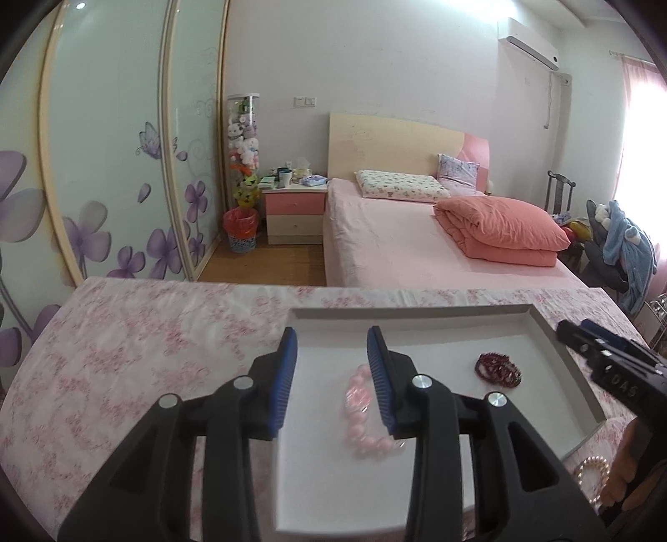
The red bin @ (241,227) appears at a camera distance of 5.7 feet.
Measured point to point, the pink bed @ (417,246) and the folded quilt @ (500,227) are 1.4 feet apart.
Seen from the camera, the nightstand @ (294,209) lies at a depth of 5.9 feet.
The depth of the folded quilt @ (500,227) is 3.2 feet.
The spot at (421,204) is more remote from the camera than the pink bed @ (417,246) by 1.6 feet.
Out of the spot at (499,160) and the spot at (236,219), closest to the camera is the spot at (236,219).
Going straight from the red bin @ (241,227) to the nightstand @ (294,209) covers 1.3 feet.
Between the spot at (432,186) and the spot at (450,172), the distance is 1.2 feet.
